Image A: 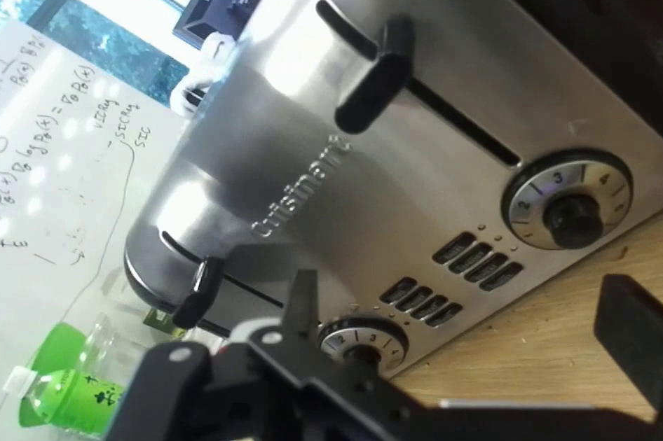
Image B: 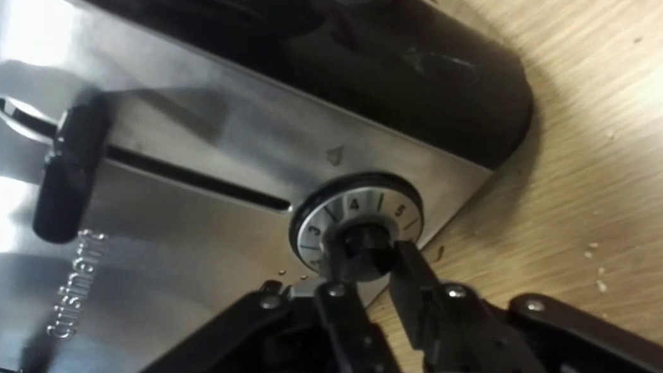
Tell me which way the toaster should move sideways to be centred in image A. Left.
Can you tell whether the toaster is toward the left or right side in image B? Left.
